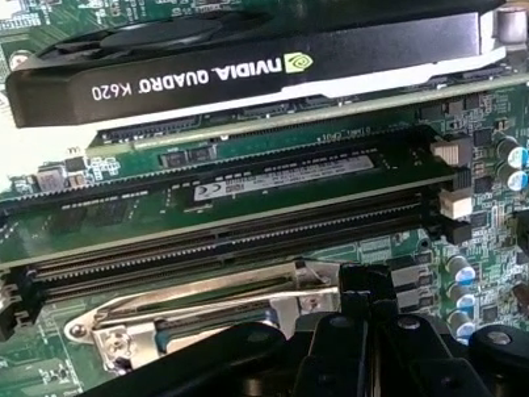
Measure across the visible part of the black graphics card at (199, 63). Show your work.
True span ≈ 8.5 cm
Edges: (6, 89), (490, 24)
Span in the image = √((490 - 6)² + (89 - 24)²) = 488 px
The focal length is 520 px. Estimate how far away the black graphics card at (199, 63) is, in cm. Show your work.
Depth = focal length × true span / span in the image = 520 × 8.5 / 488 = 9.1 cm
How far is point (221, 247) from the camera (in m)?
0.176
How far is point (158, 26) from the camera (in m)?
0.115
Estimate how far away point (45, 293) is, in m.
0.166
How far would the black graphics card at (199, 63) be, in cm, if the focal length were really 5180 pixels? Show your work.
Depth = focal length × true span / span in the image = 5180 × 8.5 / 488 = 90.2 cm
